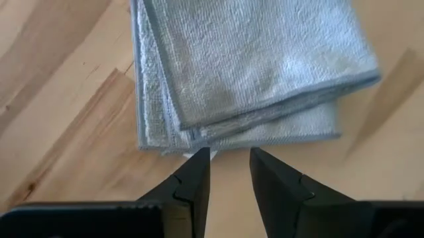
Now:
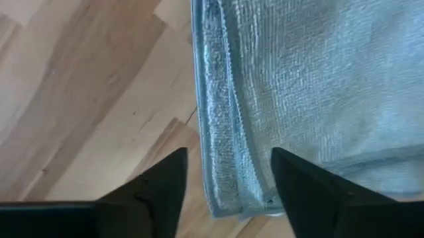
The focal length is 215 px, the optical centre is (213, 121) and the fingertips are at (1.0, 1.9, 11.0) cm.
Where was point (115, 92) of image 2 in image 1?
[71, 48]
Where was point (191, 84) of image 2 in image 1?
[130, 41]
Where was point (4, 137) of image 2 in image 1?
out of view
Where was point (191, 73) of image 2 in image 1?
[129, 33]
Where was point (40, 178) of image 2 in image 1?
[2, 113]
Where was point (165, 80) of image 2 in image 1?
[109, 38]
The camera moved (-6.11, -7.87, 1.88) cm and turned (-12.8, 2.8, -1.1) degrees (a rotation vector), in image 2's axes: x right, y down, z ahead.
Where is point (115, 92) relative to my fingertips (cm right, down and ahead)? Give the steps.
In image 1: (71, 48)
Lens distortion: small
Corrected for the turn = (71, 48) rotated by (12.8, -2.8, 1.1) degrees = (40, -19)
Disparity in y = -19 − 92 = -111 px
Pixels from centre = -19 − 121 = -140 px
Depth = (focal length × move down − pixels from centre × move ahead) / disparity = (215 × (-7.87) − (-140) × 1.88) / (-111) = (-1692.05 − (-263.2)) / (-111) = -1428.85 / (-111) = 12.9 cm
Right of the camera = (x − centre x) × depth / focal length = (115 − 213) × 12.9 / 215 = -5.9 cm
Down from the camera = (y − centre y) × depth / focal length = (92 − 121) × 12.9 / 215 = -1.7 cm
From the fingertips = (right, down, depth) − fingertips = (-5.9, -1.7, 12.9) − (1.0, 1.9, 11.0) = (-6.9, -3.6, 1.9) cm
If I closed now, would that point be between the fingertips? no
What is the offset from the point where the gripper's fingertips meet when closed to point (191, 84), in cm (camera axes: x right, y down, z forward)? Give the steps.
In image 1: (130, 41)
Lens distortion: small
Corrected for the turn = (130, 41) rotated by (12.8, -2.8, 1.1) degrees = (109, -24)
Disparity in y = -24 − 84 = -108 px
Pixels from centre = -24 − 121 = -145 px
Depth = (focal length × move down − pixels from centre × move ahead) / disparity = (215 × (-7.87) − (-145) × 1.88) / (-108) = (-1692.05 − (-272.6)) / (-108) = -1419.45 / (-108) = 13.1 cm
Right of the camera = (x − centre x) × depth / focal length = (191 − 213) × 13.1 / 215 = -1.3 cm
Down from the camera = (y − centre y) × depth / focal length = (84 − 121) × 13.1 / 215 = -2.3 cm
From the fingertips = (right, down, depth) − fingertips = (-1.3, -2.3, 13.1) − (1.0, 1.9, 11.0) = (-2.3, -4.2, 2.1) cm
If I closed now, would that point be between the fingertips? no
